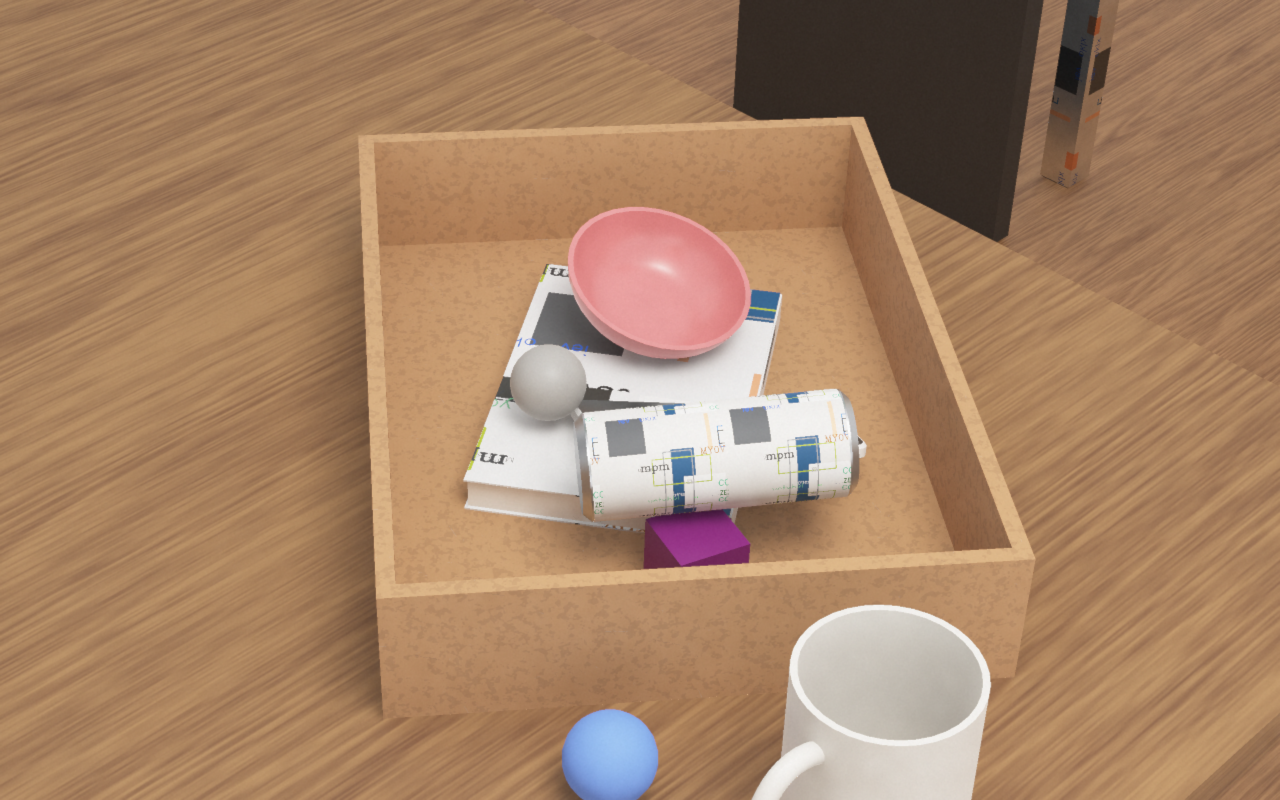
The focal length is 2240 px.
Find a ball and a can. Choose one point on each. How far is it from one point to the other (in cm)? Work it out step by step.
Ball: pixel (609, 756), depth ≈ 97.3 cm
Can: pixel (716, 454), depth ≈ 106.6 cm
Gap across the image ≈ 13.8 cm
Depth gap = 106.6 - 97.3 = 9.3 cm
Distance = √(gap across the image² + depth gap²) = √(13.8² + 9.3²) = 16.6 cm
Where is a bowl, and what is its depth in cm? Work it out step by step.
Pixel: (657, 282)
Opposite edges: (572, 241), (740, 325)
Size in the image = √((740 - 572)² + (325 - 241)²) = 188 px
Real size ≈ 10.3 cm
Depth = focal length × real size / size in the image = 2240 × 10.3 / 188 = 122.7 cm
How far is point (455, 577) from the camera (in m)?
1.11
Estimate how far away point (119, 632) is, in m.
1.08
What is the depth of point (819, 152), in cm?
134.3
